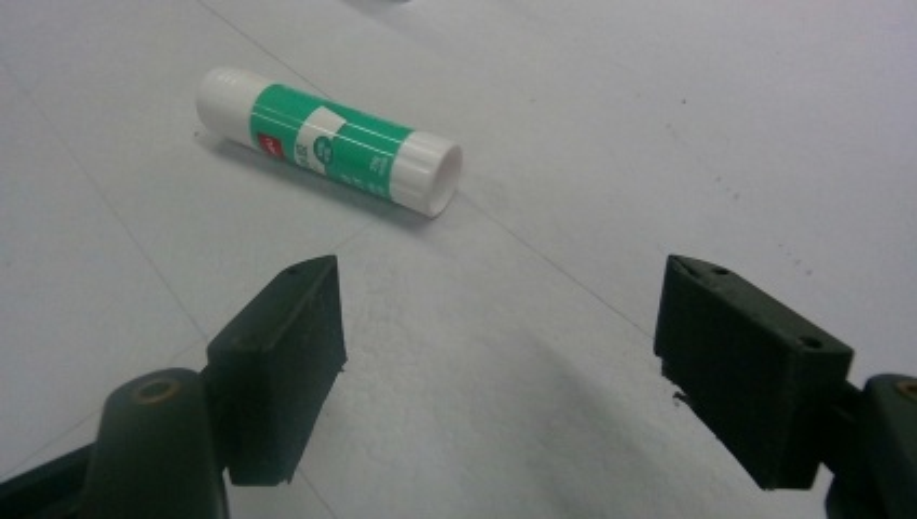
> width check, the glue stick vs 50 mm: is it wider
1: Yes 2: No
2
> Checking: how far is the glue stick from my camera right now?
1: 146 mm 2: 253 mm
1
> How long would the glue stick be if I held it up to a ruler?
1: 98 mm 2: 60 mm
1
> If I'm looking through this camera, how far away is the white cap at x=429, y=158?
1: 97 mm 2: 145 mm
2
